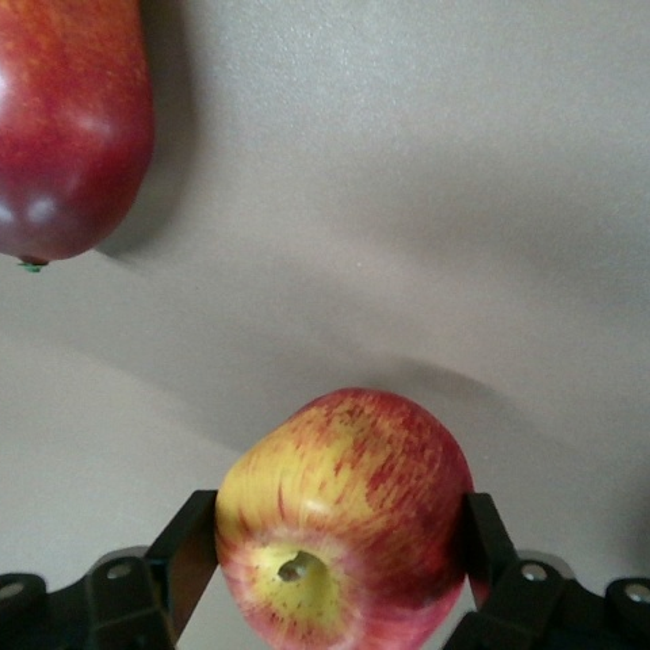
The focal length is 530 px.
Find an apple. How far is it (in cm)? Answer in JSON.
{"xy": [340, 545], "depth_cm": 12.0}
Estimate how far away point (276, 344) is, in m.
0.209
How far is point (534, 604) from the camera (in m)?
0.099
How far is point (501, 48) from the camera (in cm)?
16.1
